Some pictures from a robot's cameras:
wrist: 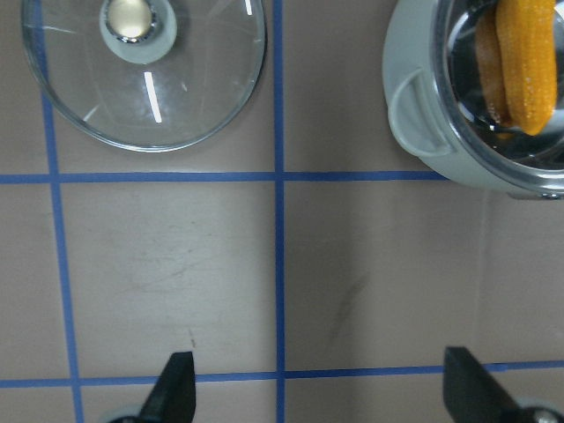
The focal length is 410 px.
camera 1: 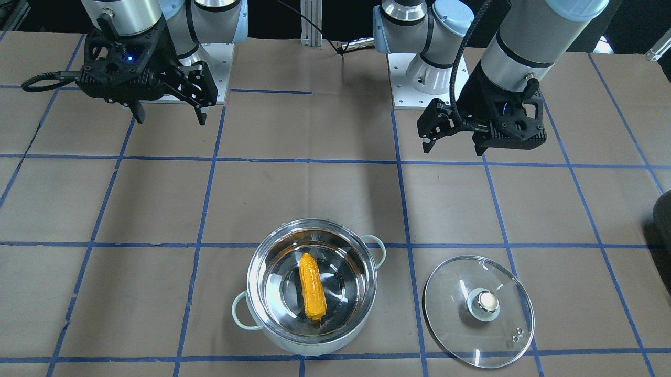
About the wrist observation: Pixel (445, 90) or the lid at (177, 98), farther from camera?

lid at (177, 98)

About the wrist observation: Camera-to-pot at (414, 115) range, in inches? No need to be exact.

14

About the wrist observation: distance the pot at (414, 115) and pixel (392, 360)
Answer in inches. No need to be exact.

12

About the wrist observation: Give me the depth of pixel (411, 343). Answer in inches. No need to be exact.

19

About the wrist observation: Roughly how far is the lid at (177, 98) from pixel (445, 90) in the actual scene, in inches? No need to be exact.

10

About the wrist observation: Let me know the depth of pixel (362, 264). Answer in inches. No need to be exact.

19

